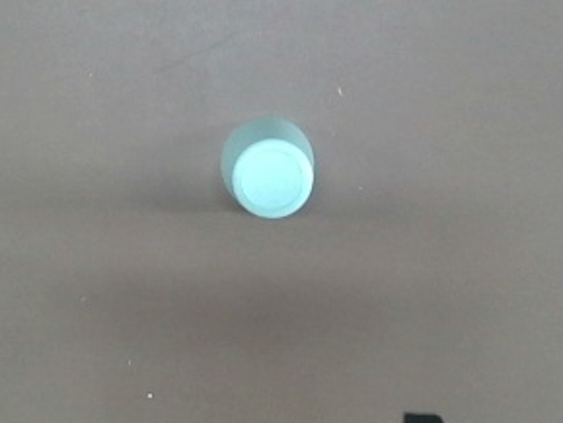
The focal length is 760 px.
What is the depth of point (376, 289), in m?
0.621
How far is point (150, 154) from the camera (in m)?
0.606
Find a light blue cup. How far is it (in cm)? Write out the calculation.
Pixel: (267, 154)
Edges: (223, 167), (312, 167)
Apparent size = 312 - 223 = 89 px
Actual size ~ 6.5 cm
Distance = focal length * actual size / apparent size = 760 * 6.5 / 89 = 55.5 cm
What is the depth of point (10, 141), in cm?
60.3
